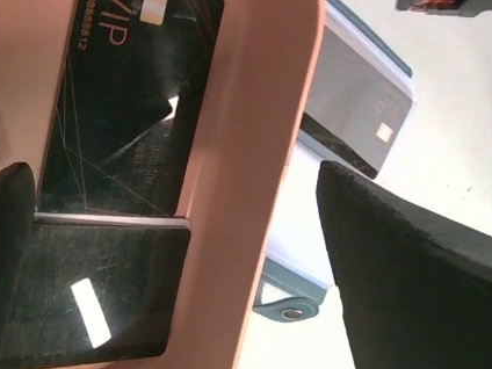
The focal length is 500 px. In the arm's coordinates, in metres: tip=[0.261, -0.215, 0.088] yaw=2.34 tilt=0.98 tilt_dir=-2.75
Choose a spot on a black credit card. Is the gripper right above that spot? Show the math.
Black credit card: at (145, 23)
Where the gripper would land: (141, 164)
Offset right in the picture: about -0.001 m
Offset up in the picture: about 0.047 m
Picture right, in the arm's axes = (cos(yaw), sin(yaw)) = (cos(2.34), sin(2.34)) = (-0.696, 0.718)
Picture up, in the arm's axes = (-sin(yaw), cos(yaw)) = (-0.718, -0.696)
Move = offset right * picture right + offset up * picture up = -0.001 * (-0.696, 0.718) + 0.047 * (-0.718, -0.696) = (-0.033, -0.033) m
Target = tip + move = (0.261, -0.215) + (-0.033, -0.033) = (0.228, -0.248) m
Length of the move = sqrt((-0.033)^2 + (-0.033)^2) = 0.047 m
Lined up (within 0.02 m)? 0.047 >= 0.02, so no
